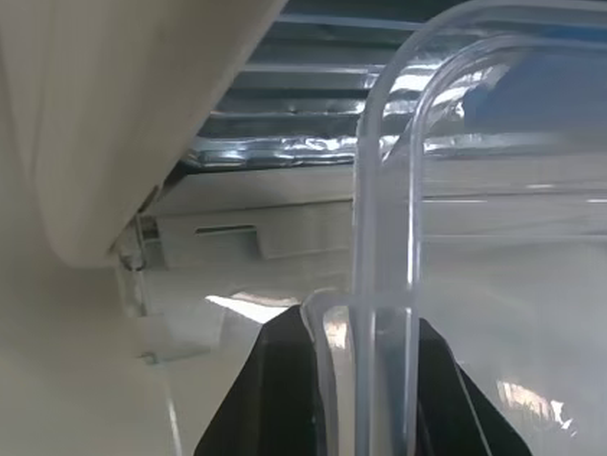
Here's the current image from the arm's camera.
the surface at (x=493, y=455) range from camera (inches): 2.5
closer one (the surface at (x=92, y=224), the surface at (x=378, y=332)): surface at (x=378, y=332)
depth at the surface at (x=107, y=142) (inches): 3.3
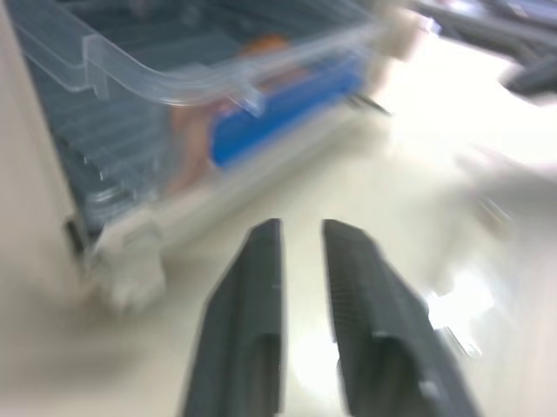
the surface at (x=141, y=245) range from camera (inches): 5.5
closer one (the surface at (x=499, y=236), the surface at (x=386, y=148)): surface at (x=499, y=236)
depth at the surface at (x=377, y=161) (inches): 10.7
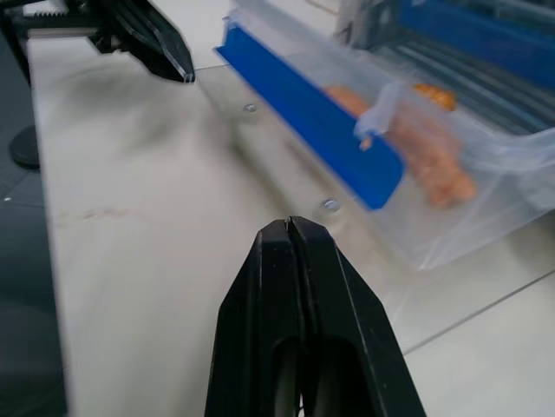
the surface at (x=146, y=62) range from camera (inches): 8.8
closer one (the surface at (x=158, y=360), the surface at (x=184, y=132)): surface at (x=158, y=360)
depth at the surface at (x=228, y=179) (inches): 9.0
